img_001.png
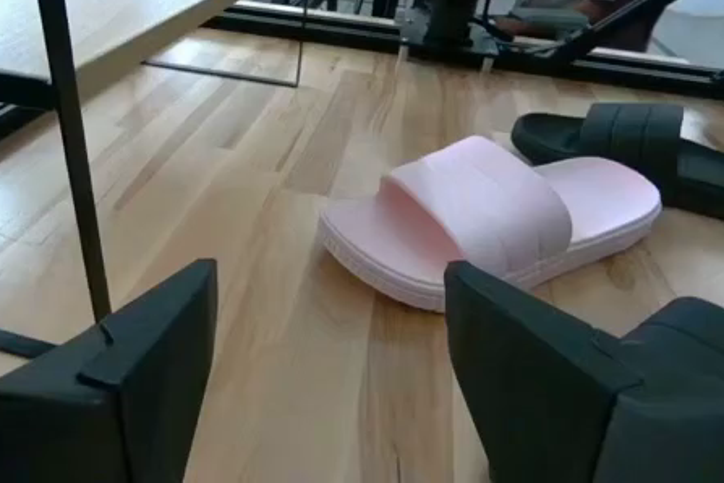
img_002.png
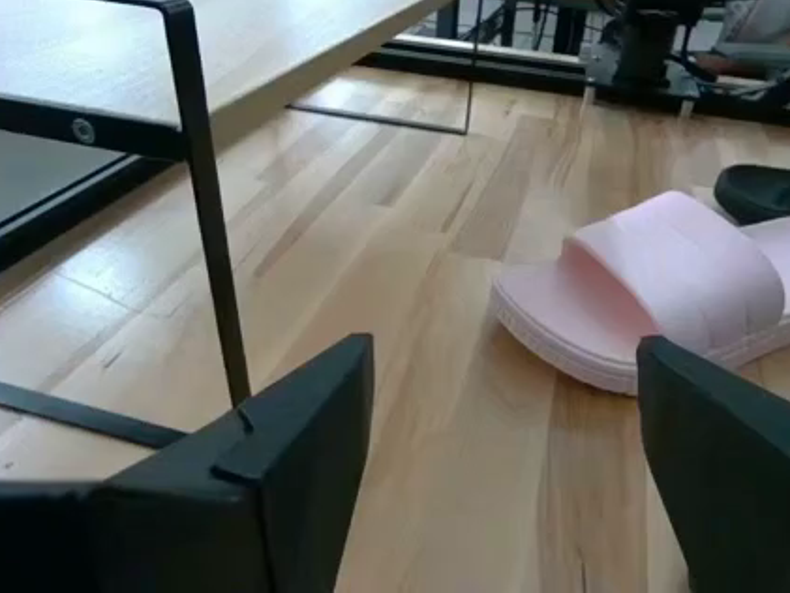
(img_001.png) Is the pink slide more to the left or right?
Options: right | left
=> right
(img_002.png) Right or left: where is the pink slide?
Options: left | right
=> right
